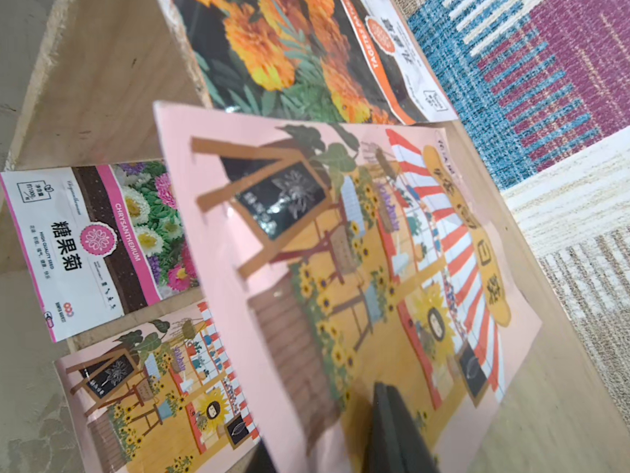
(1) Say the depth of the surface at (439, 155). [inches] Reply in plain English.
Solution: The z-distance from the camera to the surface at (439, 155) is 7.5 in.
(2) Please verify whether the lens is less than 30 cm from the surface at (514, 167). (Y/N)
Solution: N
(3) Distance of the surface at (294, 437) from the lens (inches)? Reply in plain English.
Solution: The surface at (294, 437) is at a depth of 3.0 in.
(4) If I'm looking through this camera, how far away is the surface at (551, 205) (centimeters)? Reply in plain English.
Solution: In this image, the depth of the surface at (551, 205) is roughly 35.9 cm.
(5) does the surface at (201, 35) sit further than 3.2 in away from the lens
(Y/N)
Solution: Y
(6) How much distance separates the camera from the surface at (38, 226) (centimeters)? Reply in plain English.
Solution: Along the camera's viewing axis, the surface at (38, 226) is 26.1 cm out.
